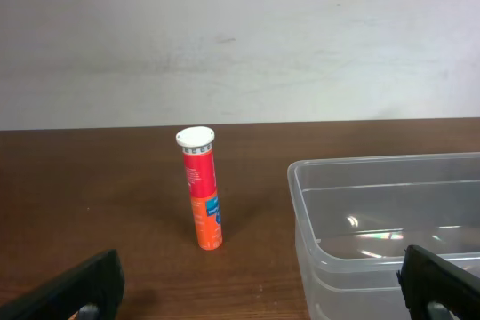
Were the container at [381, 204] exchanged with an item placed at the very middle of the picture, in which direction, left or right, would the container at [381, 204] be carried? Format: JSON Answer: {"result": "left"}
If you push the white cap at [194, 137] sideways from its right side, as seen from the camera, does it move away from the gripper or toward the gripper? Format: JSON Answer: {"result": "away from the gripper"}
